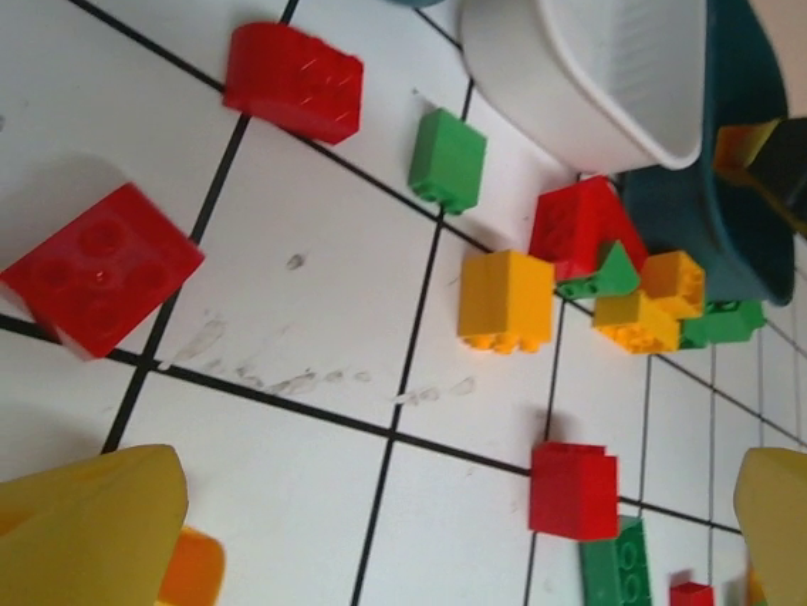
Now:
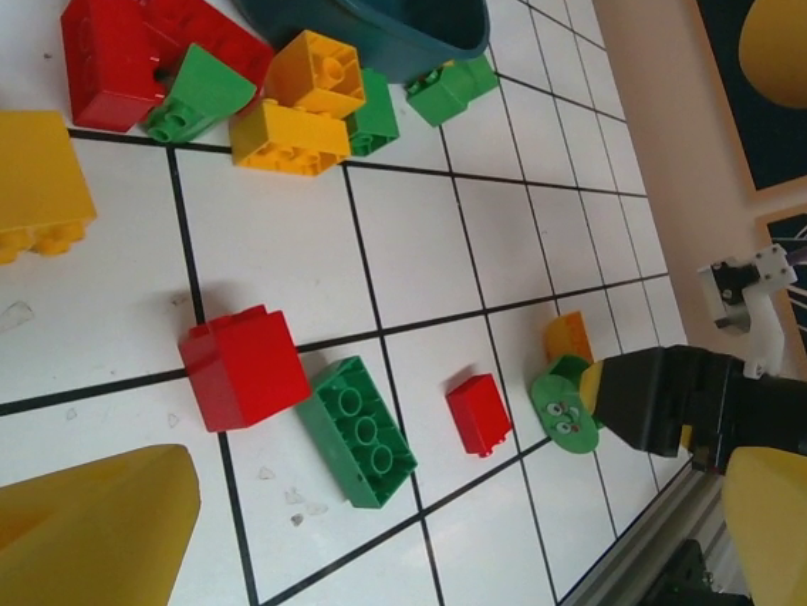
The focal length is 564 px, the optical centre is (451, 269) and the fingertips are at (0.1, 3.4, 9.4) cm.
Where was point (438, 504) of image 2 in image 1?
out of view
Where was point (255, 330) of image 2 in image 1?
[598, 465]
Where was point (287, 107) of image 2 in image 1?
[649, 299]
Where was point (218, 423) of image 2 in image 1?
[541, 524]
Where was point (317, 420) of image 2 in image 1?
[596, 560]
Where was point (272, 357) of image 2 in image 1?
[603, 492]
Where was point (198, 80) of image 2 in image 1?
[614, 266]
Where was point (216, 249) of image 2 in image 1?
[567, 387]
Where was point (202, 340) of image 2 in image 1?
[556, 454]
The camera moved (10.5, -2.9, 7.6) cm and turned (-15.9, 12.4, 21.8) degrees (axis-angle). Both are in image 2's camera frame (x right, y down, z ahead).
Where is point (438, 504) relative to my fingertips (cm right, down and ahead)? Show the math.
Same point in image 1: out of view, so can't triangulate
Depth by eye ~ 31.3 cm
Right of the camera = (x - centre x) * depth / focal length = (438 - 451) * 31.3 / 564 = -0.7 cm
Down from the camera = (y - centre y) * depth / focal length = (504 - 269) * 31.3 / 564 = 13.0 cm
From the fingertips = (right, down, depth) - fingertips = (-0.7, 13.0, 31.3) - (0.1, 3.4, 9.4) = (-0.8, 9.6, 21.9) cm
Between the fingers? no
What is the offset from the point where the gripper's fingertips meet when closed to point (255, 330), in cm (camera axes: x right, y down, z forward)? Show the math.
Same point in image 1: (598, 465)
Lens distortion: small
Corrected for the turn = (598, 465) rotated by (15.9, -12.4, -21.8) degrees = (500, 260)
Disparity in x = 500 - 255 = 245 px
Pixels from centre = 500 - 451 = 49 px
Depth = (focal length * move right - pixels from centre * move ahead) / disparity = (564 * 10.5 - 49 * 7.6) / 245 = (5922 - 372.4) / 245 = 5549.6 / 245 = 22.7 cm
Right of the camera = (x - centre x) * depth / focal length = (255 - 451) * 22.7 / 564 = -7.9 cm
Down from the camera = (y - centre y) * depth / focal length = (330 - 269) * 22.7 / 564 = 2.5 cm
From the fingertips = (right, down, depth) - fingertips = (-7.9, 2.5, 22.7) - (0.1, 3.4, 9.4) = (-8.0, -0.9, 13.3) cm
Between the fingers? no
